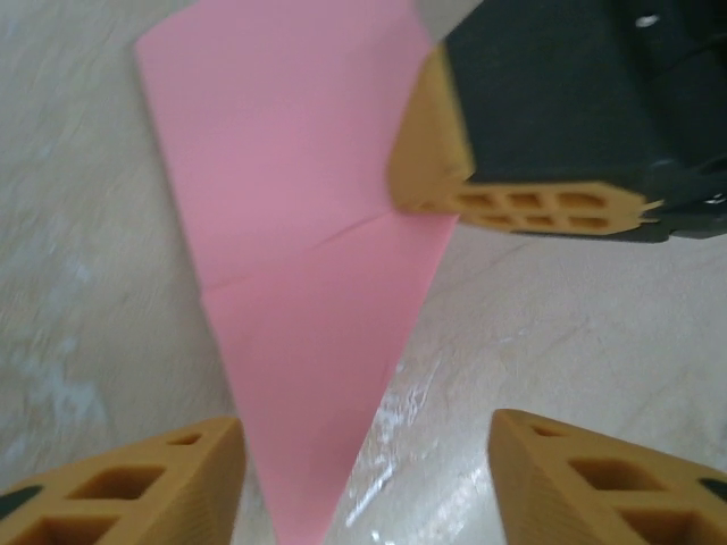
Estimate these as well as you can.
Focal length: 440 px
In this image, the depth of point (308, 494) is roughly 14 cm.
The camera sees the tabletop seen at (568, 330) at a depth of 20 cm.
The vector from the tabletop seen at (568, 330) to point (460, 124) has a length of 14 cm.
